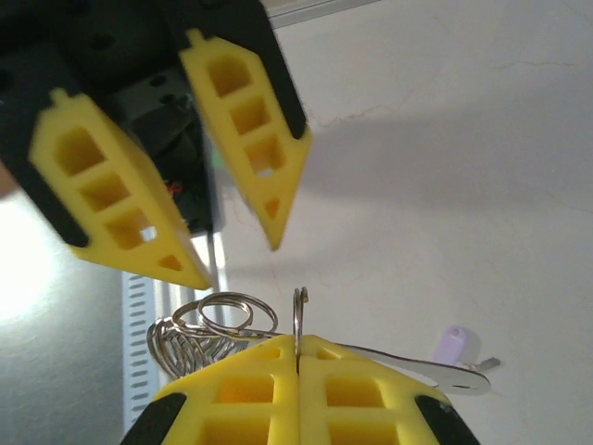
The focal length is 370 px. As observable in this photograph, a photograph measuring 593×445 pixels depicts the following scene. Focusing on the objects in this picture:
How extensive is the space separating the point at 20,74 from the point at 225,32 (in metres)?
0.051

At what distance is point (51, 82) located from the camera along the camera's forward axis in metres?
0.088

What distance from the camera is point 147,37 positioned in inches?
4.39

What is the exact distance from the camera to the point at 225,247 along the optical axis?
43.2 centimetres

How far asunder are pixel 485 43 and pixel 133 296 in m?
0.566

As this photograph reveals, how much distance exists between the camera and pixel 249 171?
0.344 feet

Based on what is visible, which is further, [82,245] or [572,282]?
[572,282]

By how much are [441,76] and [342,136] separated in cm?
16.1

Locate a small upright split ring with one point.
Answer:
(299, 311)

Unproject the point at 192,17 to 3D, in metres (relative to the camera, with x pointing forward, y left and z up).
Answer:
(0.094, 0.027, 0.053)

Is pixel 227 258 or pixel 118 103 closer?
pixel 118 103

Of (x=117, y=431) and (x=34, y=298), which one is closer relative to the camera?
(x=117, y=431)

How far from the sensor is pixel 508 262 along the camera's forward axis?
381 mm

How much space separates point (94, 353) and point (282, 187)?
0.401 metres

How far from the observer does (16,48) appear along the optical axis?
87 mm

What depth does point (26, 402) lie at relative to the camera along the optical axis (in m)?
0.393

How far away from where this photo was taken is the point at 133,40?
0.109 meters

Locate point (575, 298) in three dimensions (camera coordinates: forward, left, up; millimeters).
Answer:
(359, -280, -75)
